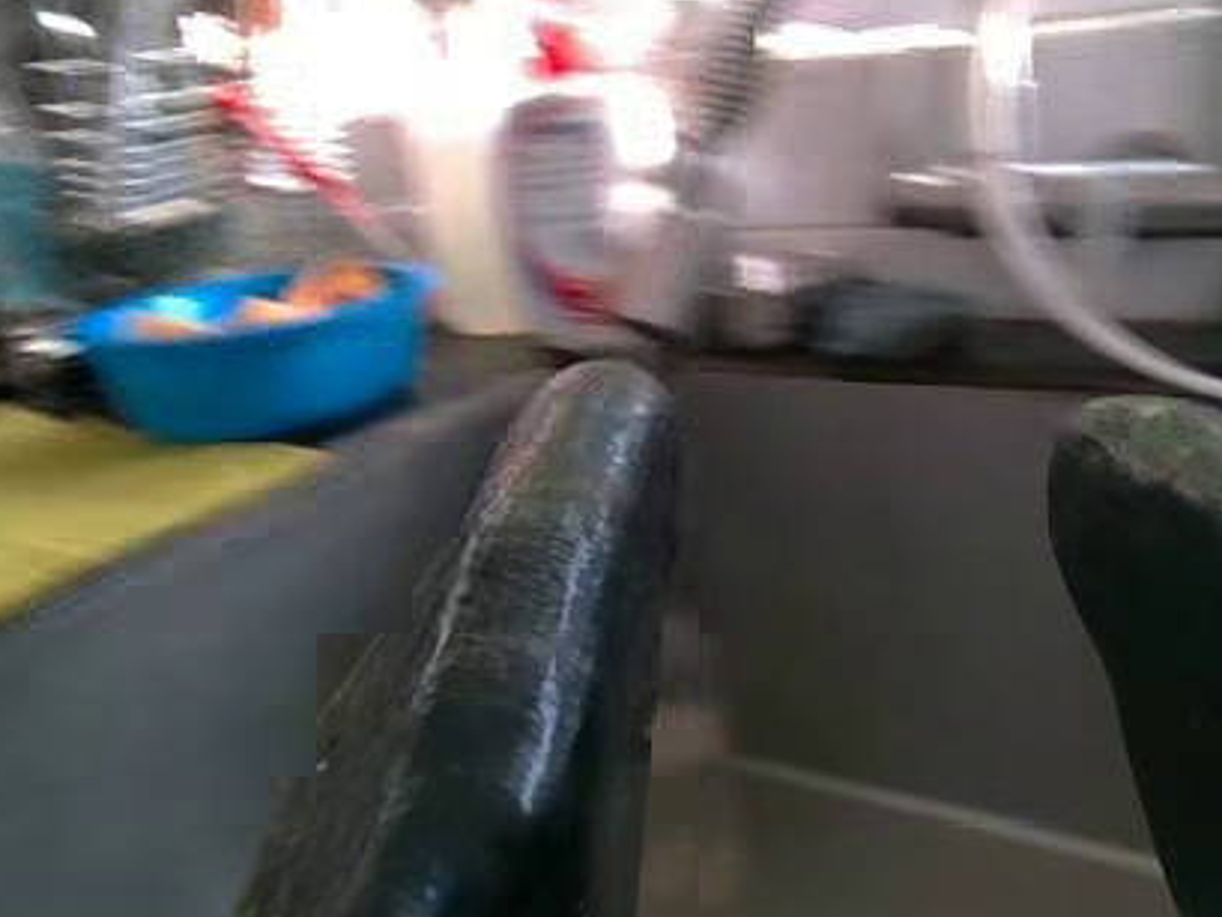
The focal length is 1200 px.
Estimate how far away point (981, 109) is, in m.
0.472
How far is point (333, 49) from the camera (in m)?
0.703
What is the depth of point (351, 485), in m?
0.499
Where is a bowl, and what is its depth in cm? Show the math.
Pixel: (357, 365)
Edge pixels: (99, 383), (426, 329)
Apparent size = sqrt((426 - 99)^2 + (383 - 329)^2) = 331 px
Physical size ≈ 14.7 cm
Depth = focal length * physical size / apparent size = 1200 * 14.7 / 331 = 53.3 cm
